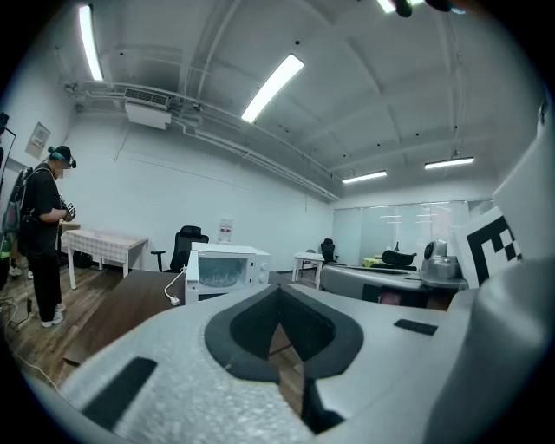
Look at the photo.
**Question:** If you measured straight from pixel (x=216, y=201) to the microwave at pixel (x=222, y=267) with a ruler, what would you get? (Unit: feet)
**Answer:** 7.2

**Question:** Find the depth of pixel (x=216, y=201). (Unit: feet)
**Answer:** 8.5

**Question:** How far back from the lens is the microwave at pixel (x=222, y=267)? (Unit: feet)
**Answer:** 2.4

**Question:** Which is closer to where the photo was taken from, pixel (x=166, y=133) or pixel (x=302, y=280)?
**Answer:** pixel (x=166, y=133)

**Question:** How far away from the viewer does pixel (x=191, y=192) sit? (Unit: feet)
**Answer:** 7.6

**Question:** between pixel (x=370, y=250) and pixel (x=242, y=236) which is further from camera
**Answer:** pixel (x=370, y=250)

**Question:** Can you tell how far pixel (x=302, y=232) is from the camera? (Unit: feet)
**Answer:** 13.4

